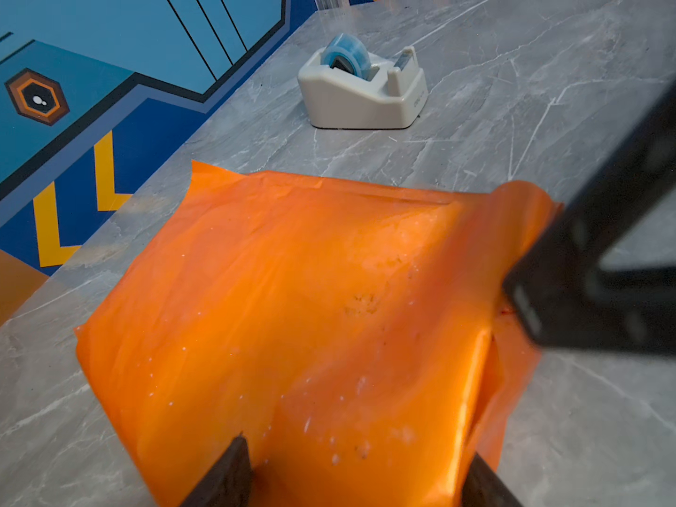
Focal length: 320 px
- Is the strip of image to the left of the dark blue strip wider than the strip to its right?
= no
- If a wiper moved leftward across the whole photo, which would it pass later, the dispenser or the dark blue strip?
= the dark blue strip
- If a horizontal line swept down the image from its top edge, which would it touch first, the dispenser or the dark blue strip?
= the dispenser
